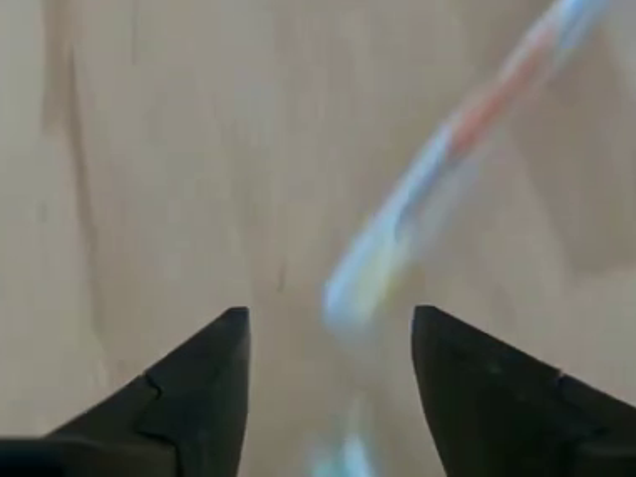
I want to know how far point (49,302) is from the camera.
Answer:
Its depth is about 16.6 centimeters.
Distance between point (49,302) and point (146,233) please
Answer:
Estimated: 3.7 centimeters.
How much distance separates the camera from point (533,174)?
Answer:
It's about 18.5 centimeters away.
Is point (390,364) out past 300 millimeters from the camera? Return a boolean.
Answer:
false
